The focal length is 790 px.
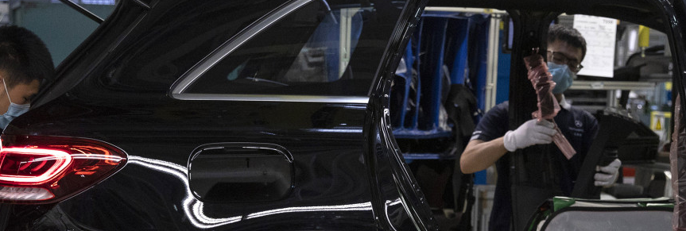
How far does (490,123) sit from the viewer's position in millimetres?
3292

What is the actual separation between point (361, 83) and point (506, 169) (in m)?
1.77

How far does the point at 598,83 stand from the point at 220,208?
13.7ft

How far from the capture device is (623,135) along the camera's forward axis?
373cm

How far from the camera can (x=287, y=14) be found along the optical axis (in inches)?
61.6

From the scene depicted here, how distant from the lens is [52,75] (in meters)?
1.74

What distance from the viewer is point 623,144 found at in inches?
154

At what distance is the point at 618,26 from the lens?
19.0 ft

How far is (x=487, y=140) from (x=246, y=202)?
197 centimetres

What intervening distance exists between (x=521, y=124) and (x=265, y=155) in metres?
1.87

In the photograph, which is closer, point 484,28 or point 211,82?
point 211,82

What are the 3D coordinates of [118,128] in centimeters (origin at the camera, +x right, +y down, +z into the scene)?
(-42, 3, 147)

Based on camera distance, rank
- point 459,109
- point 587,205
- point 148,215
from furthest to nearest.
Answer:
1. point 459,109
2. point 587,205
3. point 148,215

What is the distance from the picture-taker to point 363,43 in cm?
159

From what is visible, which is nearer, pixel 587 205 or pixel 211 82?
pixel 211 82

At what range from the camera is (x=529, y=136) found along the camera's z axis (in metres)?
2.90

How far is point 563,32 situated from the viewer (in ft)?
10.7

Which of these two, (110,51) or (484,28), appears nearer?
(110,51)

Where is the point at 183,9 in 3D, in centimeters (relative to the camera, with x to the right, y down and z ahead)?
(-32, -21, 155)

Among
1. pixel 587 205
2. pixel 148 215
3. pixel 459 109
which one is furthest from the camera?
pixel 459 109

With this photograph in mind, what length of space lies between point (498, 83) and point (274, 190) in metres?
3.67

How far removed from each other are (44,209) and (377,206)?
0.63m

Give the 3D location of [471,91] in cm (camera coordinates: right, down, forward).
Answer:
(80, -15, 490)
